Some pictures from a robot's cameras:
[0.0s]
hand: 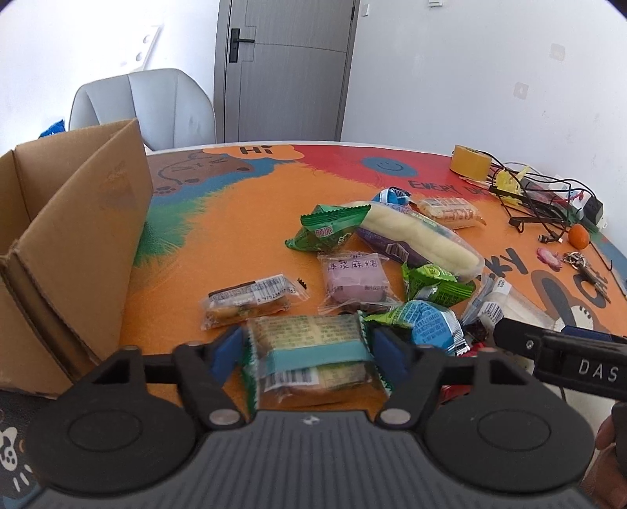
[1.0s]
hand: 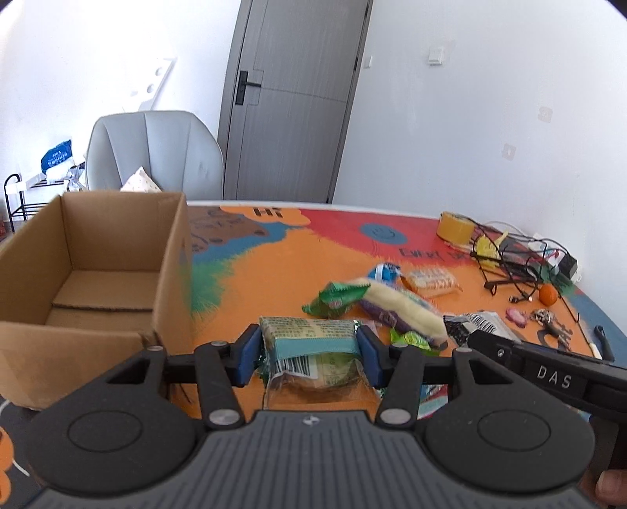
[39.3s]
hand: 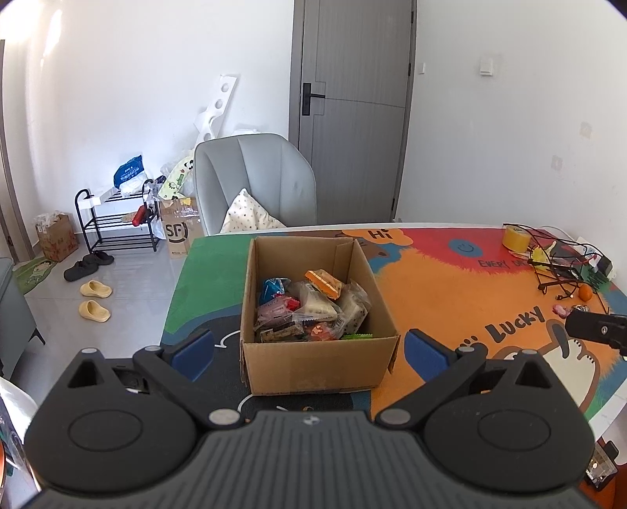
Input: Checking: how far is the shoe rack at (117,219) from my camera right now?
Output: Roughly 1.825 meters from the viewpoint.
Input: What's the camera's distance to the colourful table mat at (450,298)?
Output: The colourful table mat at (450,298) sits about 0.463 meters away.
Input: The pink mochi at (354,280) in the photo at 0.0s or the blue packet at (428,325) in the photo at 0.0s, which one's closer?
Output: The blue packet is in front.
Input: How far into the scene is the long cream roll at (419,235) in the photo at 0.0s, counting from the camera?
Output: 0.209 meters or so.
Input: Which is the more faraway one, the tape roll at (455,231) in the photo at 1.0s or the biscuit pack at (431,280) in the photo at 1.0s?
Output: It would be the tape roll.
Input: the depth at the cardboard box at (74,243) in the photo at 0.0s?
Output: Roughly 0.093 meters.
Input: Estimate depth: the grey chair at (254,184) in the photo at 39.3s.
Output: Looks like 0.986 meters.
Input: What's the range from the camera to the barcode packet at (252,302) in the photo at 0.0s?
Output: Roughly 0.158 meters.
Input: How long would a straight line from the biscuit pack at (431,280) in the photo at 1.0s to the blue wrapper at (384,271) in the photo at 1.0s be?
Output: That's roughly 0.067 meters.
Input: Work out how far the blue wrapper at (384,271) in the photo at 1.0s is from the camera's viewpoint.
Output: I'd say 0.342 meters.
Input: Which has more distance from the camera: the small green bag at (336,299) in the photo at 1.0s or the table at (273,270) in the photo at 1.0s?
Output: The table is more distant.
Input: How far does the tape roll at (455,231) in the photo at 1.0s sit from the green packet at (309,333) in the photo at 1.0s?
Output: I'd say 0.513 meters.
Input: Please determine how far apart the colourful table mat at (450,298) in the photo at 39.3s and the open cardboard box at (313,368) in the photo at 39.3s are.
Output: Just about 0.313 meters.
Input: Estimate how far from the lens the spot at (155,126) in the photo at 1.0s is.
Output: I'd estimate 0.749 meters.
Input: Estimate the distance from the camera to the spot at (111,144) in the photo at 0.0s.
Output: Estimated at 0.137 meters.
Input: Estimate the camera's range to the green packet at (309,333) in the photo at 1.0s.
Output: The depth is 0.132 meters.
